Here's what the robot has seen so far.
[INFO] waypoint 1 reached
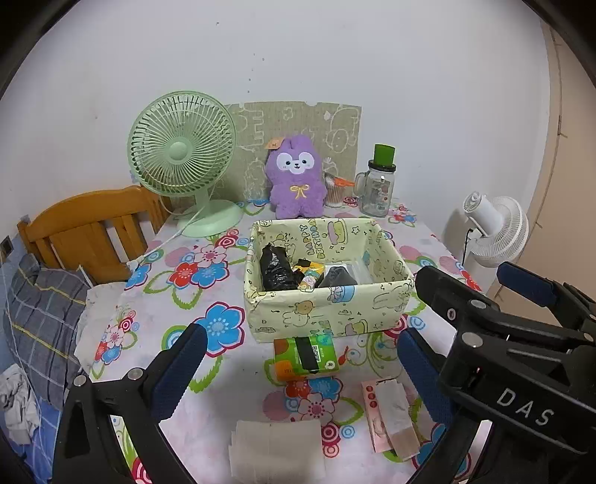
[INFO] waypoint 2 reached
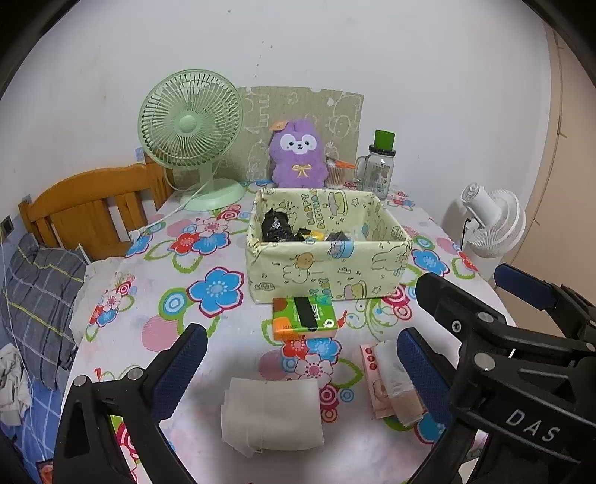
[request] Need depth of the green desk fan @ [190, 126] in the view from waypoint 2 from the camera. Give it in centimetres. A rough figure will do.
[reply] around 33 centimeters
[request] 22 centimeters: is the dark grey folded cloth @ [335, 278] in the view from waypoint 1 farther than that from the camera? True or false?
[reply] true
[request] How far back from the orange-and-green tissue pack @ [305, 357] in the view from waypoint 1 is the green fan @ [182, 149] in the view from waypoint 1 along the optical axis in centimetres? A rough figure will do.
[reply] around 8 centimeters
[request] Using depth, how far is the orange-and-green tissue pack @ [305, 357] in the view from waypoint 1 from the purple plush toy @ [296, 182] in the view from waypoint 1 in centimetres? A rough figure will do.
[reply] around 39 centimeters
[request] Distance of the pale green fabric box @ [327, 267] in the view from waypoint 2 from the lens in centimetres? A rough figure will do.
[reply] around 26 centimeters
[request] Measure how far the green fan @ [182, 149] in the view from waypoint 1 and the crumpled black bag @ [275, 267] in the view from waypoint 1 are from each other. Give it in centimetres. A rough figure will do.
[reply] around 27 centimeters
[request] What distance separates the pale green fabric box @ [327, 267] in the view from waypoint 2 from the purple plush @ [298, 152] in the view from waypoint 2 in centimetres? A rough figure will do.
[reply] around 37 centimeters
